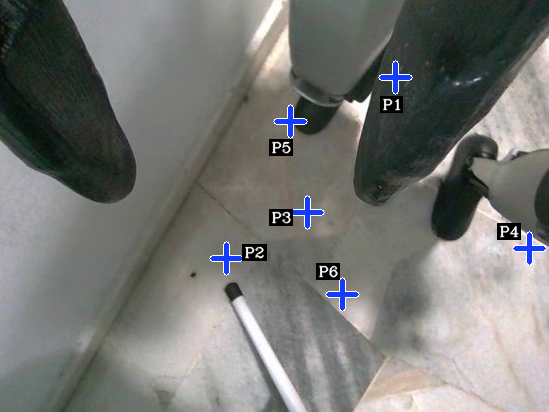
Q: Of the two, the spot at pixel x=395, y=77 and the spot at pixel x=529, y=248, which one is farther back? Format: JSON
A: {"estimate": "spot at pixel x=529, y=248"}
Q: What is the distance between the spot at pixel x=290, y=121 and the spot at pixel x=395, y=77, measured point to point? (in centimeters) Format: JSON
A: {"estimate_cm": 58.6}
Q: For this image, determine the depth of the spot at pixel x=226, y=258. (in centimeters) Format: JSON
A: {"estimate_cm": 65.2}
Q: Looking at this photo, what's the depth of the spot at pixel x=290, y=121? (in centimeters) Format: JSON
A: {"estimate_cm": 64.2}
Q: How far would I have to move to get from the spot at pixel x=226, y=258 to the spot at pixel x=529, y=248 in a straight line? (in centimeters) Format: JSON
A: {"estimate_cm": 56.0}
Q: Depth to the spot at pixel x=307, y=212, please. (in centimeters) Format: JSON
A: {"estimate_cm": 64.7}
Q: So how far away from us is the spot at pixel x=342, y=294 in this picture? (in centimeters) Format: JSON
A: {"estimate_cm": 65.0}
